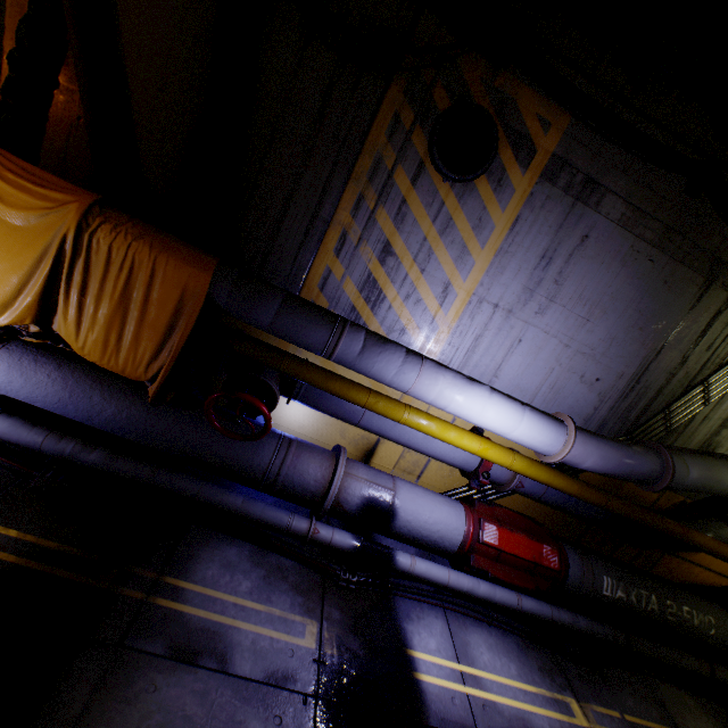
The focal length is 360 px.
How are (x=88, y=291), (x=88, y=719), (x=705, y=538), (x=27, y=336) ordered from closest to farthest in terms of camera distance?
1. (x=88, y=719)
2. (x=88, y=291)
3. (x=27, y=336)
4. (x=705, y=538)

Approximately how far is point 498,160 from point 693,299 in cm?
342

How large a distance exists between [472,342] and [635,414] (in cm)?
291

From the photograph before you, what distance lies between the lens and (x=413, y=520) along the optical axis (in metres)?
4.48

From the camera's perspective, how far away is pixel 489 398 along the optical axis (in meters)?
4.11

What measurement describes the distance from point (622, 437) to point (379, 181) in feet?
17.2

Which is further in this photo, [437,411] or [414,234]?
[437,411]

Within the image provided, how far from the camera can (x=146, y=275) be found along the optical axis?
11.3 feet

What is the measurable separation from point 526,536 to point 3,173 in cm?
683

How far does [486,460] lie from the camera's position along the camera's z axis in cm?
454

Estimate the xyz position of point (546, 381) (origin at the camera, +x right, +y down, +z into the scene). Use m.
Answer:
(2.69, 0.26, 5.37)

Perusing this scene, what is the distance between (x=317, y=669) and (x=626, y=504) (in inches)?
170

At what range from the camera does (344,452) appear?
4.52m

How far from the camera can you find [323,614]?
3461 millimetres

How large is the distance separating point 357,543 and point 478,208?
427 centimetres

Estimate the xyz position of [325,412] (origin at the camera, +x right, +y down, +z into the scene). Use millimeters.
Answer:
(-482, 612, 4605)

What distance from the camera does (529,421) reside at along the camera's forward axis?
4199 mm

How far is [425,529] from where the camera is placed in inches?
178

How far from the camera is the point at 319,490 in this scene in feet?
14.0

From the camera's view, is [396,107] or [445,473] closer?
[396,107]

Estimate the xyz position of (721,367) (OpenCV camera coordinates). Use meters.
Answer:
(5.31, 0.06, 5.40)

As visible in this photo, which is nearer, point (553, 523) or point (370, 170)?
point (370, 170)

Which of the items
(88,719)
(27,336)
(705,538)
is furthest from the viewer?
(705,538)
